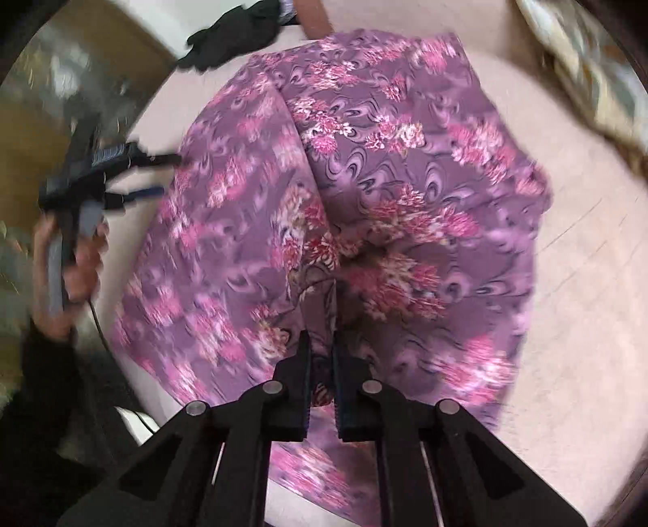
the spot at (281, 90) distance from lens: 25.5 centimetres.
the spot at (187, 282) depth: 22.7 centimetres.
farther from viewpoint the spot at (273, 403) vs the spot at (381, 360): The spot at (381, 360).
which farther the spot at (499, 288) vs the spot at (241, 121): The spot at (241, 121).
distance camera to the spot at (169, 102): 44.5 centimetres.
